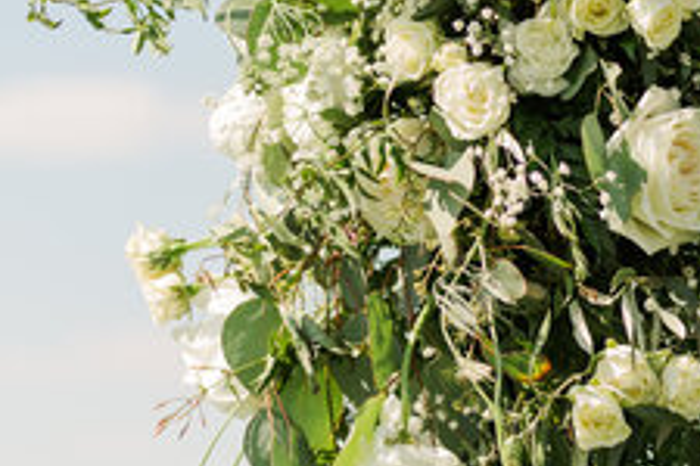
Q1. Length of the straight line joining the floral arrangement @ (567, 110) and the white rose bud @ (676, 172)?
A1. ~0.09 metres.

